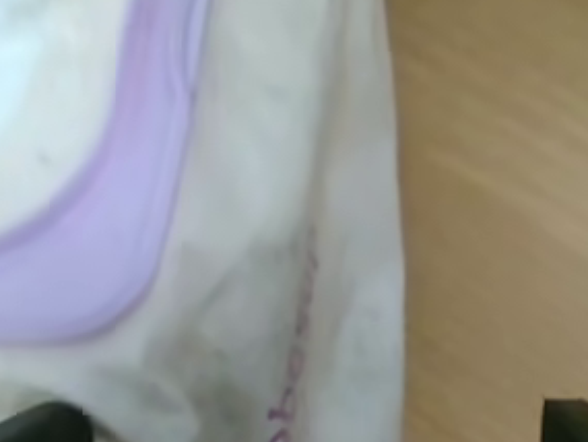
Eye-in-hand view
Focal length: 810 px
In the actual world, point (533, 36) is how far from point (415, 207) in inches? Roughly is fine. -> approximately 2 in
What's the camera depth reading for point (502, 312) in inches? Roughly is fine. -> approximately 6 in
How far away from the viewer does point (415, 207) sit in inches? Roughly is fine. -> approximately 7 in
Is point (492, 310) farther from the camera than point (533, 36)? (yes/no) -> no
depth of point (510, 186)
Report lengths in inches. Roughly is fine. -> approximately 7 in
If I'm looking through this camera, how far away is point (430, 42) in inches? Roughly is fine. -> approximately 7 in
